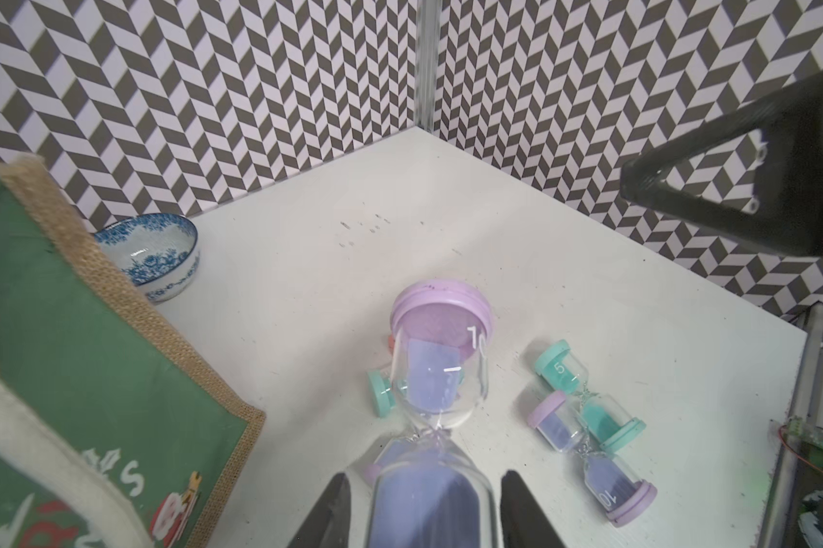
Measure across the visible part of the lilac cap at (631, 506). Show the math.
Actual size ≈ 4.1 cm
Edge pixels: (613, 524), (653, 485)
Apparent size = √((653 − 613)² + (524 − 485)²) = 56 px
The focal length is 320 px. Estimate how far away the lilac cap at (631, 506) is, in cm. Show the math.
Depth = focal length × actual size / apparent size = 320 × 4.1 / 56 = 23.4 cm
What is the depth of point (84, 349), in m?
0.15
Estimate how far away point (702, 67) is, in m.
0.41
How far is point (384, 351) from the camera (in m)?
0.35
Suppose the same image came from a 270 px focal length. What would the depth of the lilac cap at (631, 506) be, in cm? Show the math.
Depth = focal length × actual size / apparent size = 270 × 4.1 / 56 = 19.8 cm
